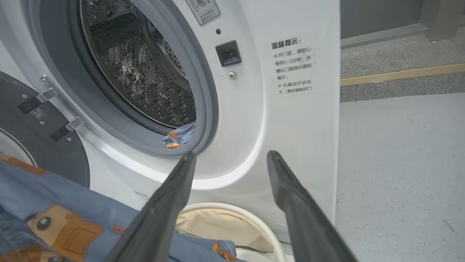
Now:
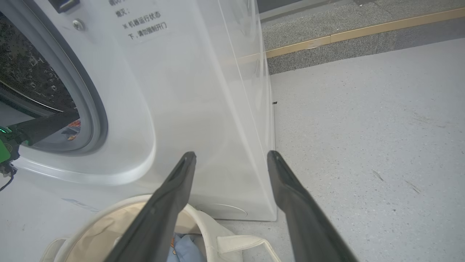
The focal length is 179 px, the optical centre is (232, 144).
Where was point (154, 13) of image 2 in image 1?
[307, 80]
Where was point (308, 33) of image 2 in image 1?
[374, 67]
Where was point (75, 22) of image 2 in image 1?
[231, 74]
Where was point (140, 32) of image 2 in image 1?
[289, 90]
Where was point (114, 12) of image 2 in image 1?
[276, 77]
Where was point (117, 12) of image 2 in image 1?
[278, 77]
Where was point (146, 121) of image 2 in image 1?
[248, 145]
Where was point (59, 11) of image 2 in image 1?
[222, 65]
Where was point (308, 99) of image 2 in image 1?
[370, 132]
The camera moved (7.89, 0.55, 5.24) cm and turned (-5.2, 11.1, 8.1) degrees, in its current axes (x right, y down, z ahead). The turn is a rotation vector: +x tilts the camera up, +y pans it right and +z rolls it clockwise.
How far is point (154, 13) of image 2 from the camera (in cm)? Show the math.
In image 1: (307, 80)
Lens distortion: small
Without the rotation = (307, 80) rotated by (5.2, -11.1, -8.1) degrees = (261, 58)
Parallax in x = 261 − 154 = 107 px
Pixels from centre = 261 − 232 = 29 px
Depth = (focal length × move right − pixels from centre × move ahead) ÷ parallax = (179 × 7.89 − 29 × 5.24) ÷ 107 = (1412.31 − 151.96) ÷ 107 = 1260.35 ÷ 107 = 11.8 cm
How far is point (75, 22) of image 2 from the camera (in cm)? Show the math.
In image 1: (231, 74)
Lens distortion: too large to triangulate
Depth ≈ 14.4 cm
